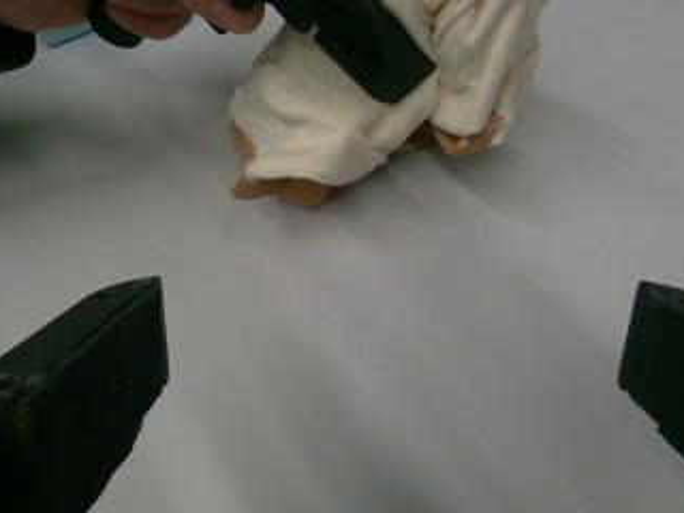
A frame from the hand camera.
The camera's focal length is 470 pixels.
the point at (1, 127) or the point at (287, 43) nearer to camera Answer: the point at (287, 43)
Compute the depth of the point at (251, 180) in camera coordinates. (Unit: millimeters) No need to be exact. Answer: about 182 mm
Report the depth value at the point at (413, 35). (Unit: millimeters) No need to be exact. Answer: about 154 mm
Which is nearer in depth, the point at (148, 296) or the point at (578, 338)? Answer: the point at (148, 296)
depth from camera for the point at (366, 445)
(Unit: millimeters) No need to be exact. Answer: about 141 mm
